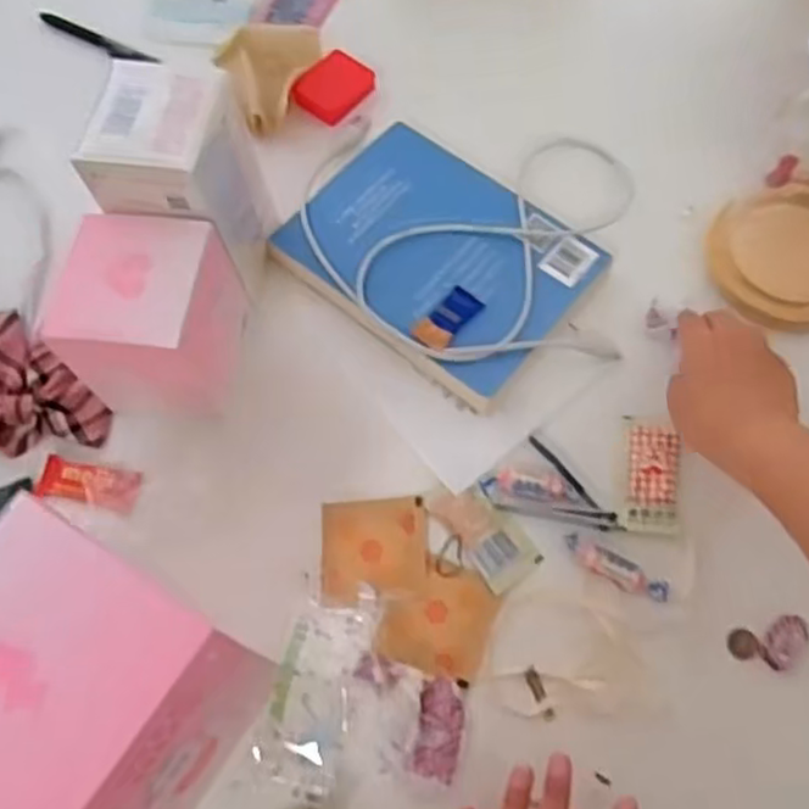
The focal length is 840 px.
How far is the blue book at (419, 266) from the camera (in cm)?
61.9
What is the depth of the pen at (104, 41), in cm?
73.9
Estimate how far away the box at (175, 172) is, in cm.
56.2
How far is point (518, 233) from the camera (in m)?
0.612
